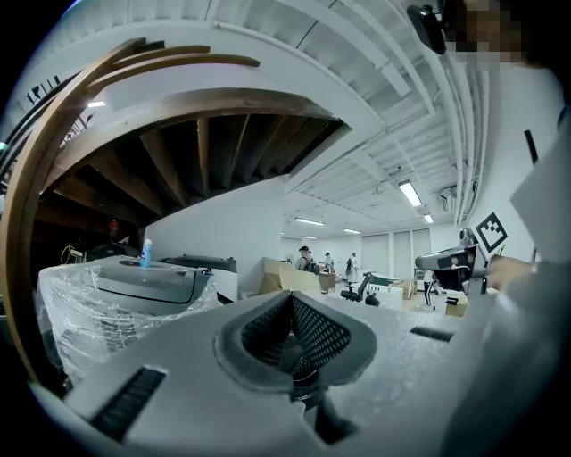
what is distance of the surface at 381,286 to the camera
3.12 metres
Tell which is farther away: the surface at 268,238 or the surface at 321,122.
the surface at 268,238
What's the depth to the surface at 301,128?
1.01 metres
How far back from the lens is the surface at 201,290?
0.36 metres
